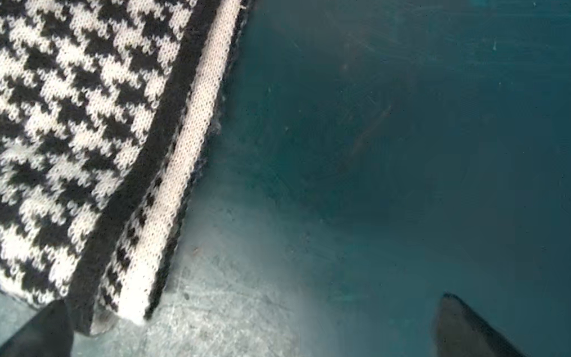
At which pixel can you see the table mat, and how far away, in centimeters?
(43, 42), 19.6 centimeters

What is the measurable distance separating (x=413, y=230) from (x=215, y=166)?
12.4cm

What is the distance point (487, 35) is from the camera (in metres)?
0.25

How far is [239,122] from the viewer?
0.758 ft

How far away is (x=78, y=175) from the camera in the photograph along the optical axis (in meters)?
0.19

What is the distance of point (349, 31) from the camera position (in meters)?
0.24

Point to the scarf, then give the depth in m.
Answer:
[8,28], 0.193 m

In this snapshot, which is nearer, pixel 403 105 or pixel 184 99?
pixel 184 99

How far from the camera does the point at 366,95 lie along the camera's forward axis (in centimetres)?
24.0

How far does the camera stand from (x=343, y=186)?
0.781 feet

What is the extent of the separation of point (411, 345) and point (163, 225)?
6.11 inches

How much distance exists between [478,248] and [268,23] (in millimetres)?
180

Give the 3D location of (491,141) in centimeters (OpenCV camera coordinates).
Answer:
(12.5, -2.4, 24.9)

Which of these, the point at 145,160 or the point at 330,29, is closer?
the point at 145,160

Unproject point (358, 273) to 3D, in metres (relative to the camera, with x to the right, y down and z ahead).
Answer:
(0.041, 0.050, 0.238)

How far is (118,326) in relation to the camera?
0.733ft

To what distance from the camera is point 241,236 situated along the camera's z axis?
231 millimetres
